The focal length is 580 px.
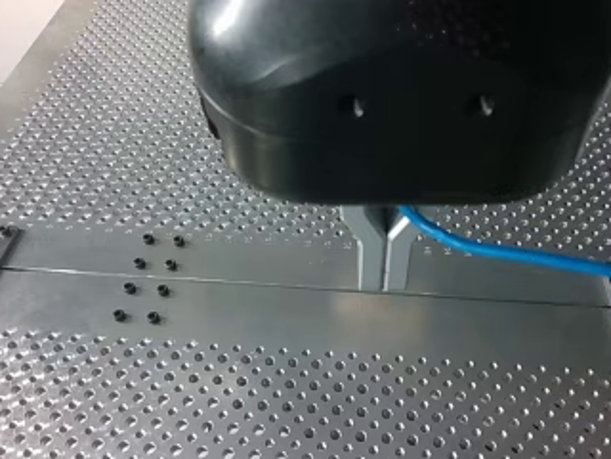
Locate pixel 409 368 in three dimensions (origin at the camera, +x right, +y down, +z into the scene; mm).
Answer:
(88, 117, 482)

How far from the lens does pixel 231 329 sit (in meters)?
0.513

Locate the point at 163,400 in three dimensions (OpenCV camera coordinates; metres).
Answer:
(-0.115, 0.139, 0.475)

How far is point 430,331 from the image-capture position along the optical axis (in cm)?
50.6

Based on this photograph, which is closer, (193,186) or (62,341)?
(62,341)

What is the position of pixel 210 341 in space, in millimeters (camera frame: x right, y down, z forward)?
(-82, 97, 506)

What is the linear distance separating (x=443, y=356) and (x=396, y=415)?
6.9 cm

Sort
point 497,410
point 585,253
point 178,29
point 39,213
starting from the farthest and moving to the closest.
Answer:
point 178,29 → point 39,213 → point 585,253 → point 497,410

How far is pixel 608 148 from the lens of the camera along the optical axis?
26.15 inches

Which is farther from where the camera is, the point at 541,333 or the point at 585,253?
the point at 585,253

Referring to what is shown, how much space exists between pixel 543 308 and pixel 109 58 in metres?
0.635

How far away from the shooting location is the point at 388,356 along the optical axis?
490 millimetres

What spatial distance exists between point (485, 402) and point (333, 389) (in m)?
0.125

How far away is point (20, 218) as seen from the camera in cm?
61.0

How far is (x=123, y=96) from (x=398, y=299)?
44.5cm

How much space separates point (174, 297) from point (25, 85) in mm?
409

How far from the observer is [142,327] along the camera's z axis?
518 millimetres

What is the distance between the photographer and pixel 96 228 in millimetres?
599

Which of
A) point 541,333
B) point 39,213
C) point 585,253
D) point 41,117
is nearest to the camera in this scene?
point 541,333

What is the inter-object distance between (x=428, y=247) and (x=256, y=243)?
0.171 metres

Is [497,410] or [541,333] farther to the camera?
[541,333]

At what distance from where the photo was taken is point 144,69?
2.582ft

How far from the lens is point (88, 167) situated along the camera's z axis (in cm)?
66.1
